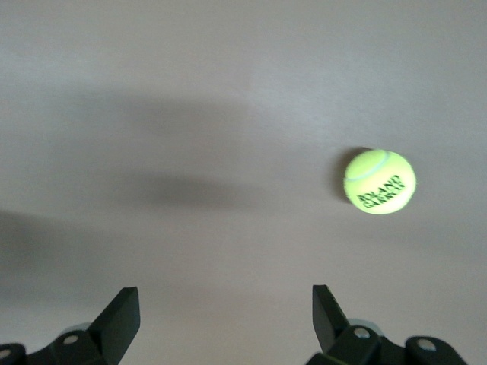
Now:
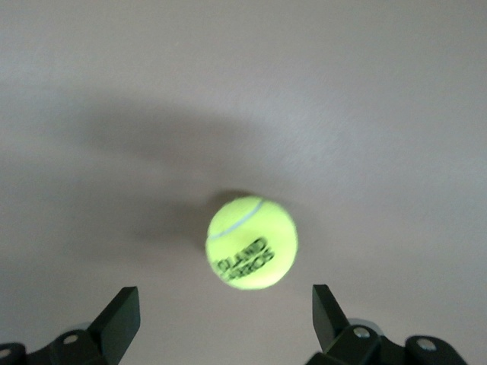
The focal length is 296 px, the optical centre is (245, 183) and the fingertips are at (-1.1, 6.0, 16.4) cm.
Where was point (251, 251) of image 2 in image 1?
[389, 185]
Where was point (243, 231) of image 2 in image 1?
[382, 172]
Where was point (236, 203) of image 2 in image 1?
[368, 154]
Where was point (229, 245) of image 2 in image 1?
[372, 182]
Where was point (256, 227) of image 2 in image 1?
[391, 169]
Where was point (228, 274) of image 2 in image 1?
[372, 202]
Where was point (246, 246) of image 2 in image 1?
[385, 182]
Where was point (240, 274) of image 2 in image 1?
[382, 201]
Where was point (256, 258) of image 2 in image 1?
[394, 190]
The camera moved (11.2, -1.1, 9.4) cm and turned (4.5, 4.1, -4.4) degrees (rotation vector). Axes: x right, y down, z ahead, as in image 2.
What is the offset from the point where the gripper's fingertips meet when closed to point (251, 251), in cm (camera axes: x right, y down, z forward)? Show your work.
Match in image 1: (389, 185)
Lens distortion: small
Without the rotation = (389, 185) rotated by (-4.5, -4.1, 4.4) degrees = (363, 218)
Parallax in x = 363 - 251 = 112 px
Pixels from centre = 363 - 245 = 118 px
Depth = (focal length * move right - pixels from centre * move ahead) / parallax = (296 * 11.2 - 118 * 9.4) / 112 = (3315.2 - 1109.2) / 112 = 2206 / 112 = 19.7 cm
Right of the camera = (x - centre x) * depth / focal length = (251 - 245) * 19.7 / 296 = 0.4 cm
Down from the camera = (y - centre y) * depth / focal length = (251 - 183) * 19.7 / 296 = 4.5 cm
From the fingertips = (right, down, depth) - fingertips = (0.4, 4.5, 19.7) - (-1.1, 6.0, 16.4) = (1.5, -1.5, 3.3) cm
Between the fingers? no
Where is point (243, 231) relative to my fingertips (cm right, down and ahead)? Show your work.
Match in image 1: (382, 172)
Lens distortion: small
Without the rotation = (382, 172) rotated by (-4.5, -4.1, 4.4) degrees = (357, 205)
Parallax in x = 357 - 243 = 114 px
Pixels from centre = 357 - 245 = 112 px
Depth = (focal length * move right - pixels from centre * move ahead) / parallax = (296 * 11.2 - 112 * 9.4) / 114 = (3315.2 - 1052.8) / 114 = 2262.4 / 114 = 19.8 cm
Right of the camera = (x - centre x) * depth / focal length = (243 - 245) * 19.8 / 296 = -0.1 cm
Down from the camera = (y - centre y) * depth / focal length = (231 - 183) * 19.8 / 296 = 3.2 cm
From the fingertips = (right, down, depth) - fingertips = (-0.1, 3.2, 19.8) - (-1.1, 6.0, 16.4) = (1.0, -2.8, 3.4) cm
Between the fingers? no
